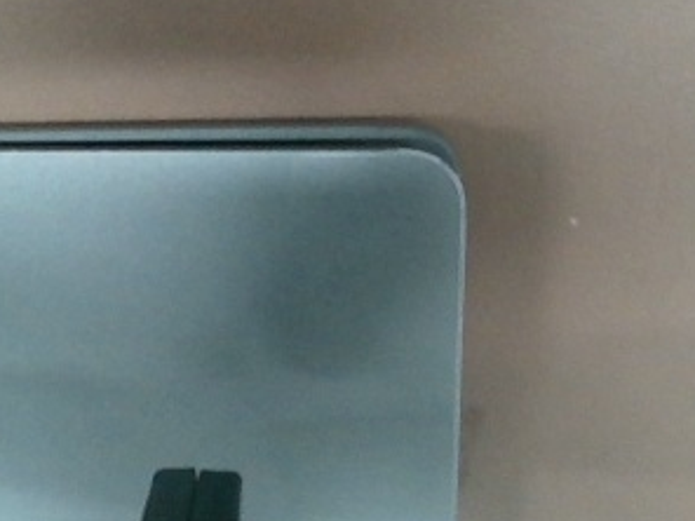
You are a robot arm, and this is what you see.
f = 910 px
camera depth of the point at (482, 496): 0.20 m.
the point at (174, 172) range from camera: 0.16 m.
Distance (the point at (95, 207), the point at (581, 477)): 0.11 m.
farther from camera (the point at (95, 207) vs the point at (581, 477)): The point at (581, 477).
